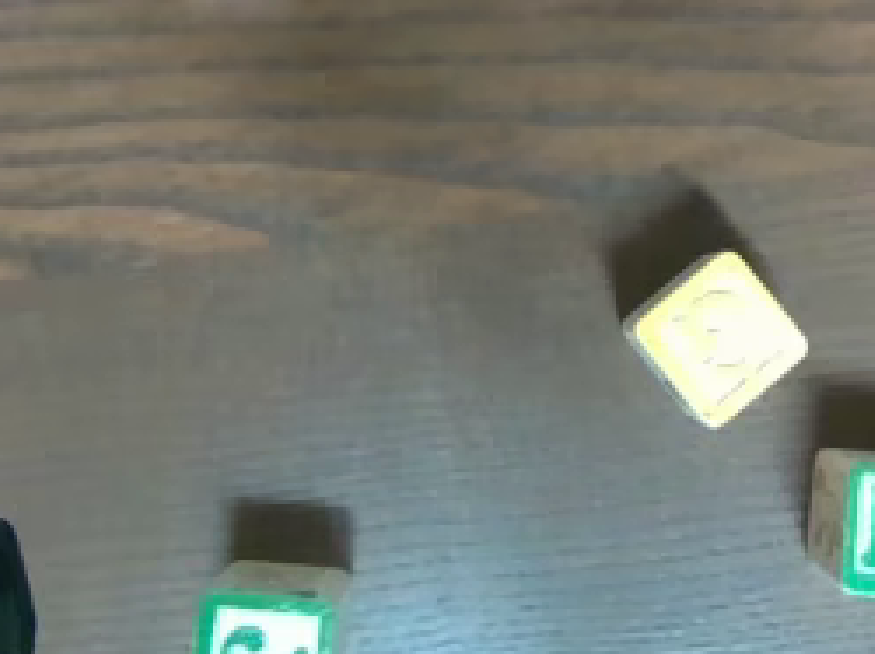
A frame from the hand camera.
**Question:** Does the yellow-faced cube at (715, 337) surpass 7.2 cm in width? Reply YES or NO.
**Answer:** NO.

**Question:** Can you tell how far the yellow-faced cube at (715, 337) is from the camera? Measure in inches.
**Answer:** 10.3

